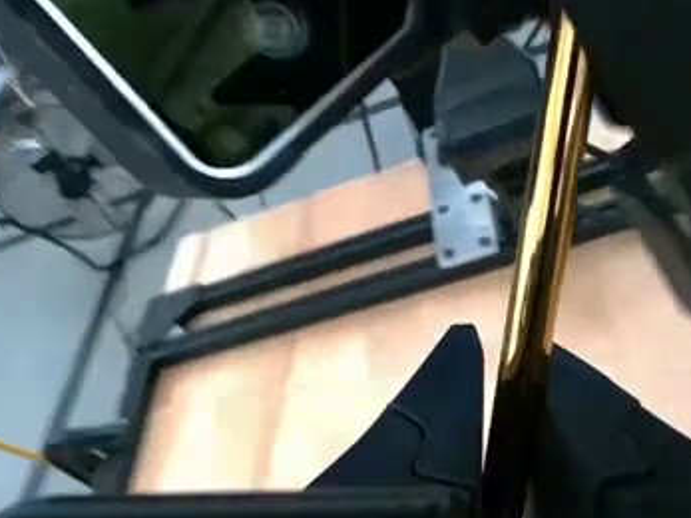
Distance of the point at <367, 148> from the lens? 62.4 centimetres
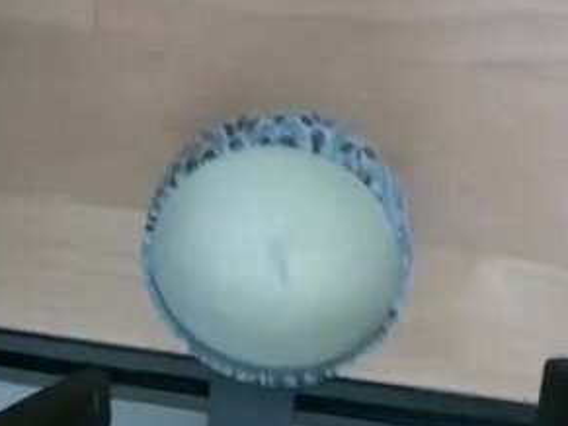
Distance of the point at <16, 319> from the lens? 20.4 centimetres
